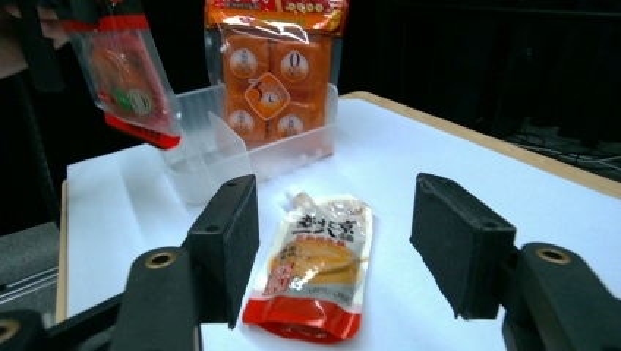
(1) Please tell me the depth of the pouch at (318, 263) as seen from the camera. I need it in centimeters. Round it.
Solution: 26 cm
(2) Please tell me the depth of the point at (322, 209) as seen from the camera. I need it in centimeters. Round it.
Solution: 34 cm
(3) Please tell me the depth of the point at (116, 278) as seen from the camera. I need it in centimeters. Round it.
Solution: 29 cm
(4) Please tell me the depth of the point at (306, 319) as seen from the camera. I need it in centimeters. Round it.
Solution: 22 cm
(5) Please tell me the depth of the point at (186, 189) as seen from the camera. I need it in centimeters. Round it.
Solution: 35 cm
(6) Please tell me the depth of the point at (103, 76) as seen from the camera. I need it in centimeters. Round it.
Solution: 25 cm
